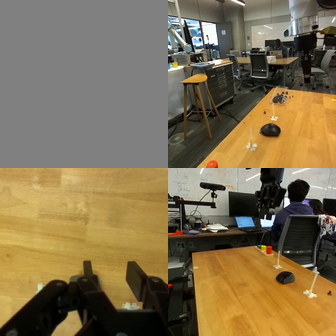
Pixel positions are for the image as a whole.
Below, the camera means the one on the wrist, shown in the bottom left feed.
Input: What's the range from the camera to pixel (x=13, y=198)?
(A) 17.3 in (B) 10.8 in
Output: A
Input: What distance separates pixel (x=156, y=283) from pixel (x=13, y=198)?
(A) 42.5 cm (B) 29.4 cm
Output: A
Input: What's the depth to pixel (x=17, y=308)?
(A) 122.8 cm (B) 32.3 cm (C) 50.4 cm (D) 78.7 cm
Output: C
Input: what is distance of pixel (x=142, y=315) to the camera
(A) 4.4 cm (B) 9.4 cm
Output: B
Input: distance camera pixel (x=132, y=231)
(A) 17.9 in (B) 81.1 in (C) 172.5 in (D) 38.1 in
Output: A
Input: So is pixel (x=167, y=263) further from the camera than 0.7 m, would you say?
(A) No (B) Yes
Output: A
